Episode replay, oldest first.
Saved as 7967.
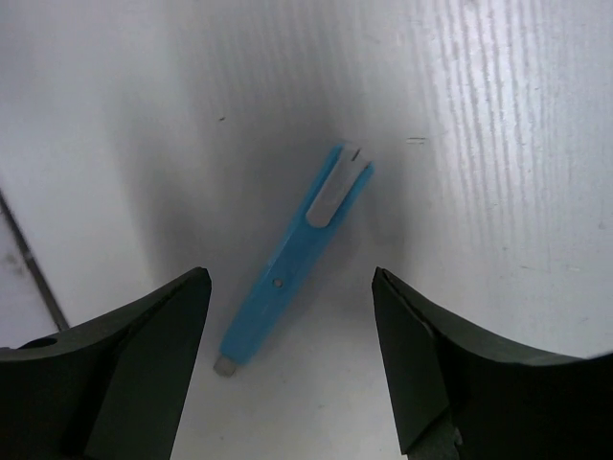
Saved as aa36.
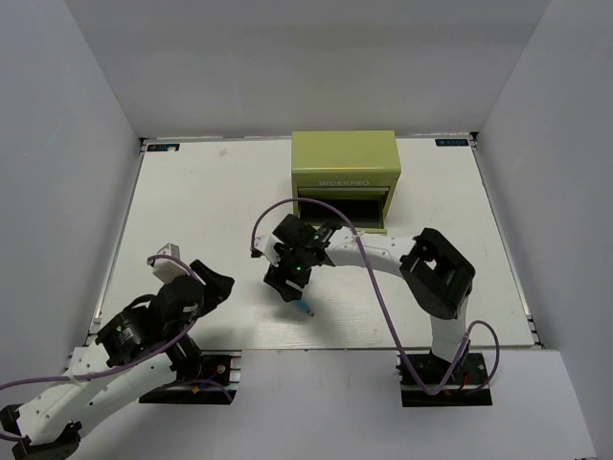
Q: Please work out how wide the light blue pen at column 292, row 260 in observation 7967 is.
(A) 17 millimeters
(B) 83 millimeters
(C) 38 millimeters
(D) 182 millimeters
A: A
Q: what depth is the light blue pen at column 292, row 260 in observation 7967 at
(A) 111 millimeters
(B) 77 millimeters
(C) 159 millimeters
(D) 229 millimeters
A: C
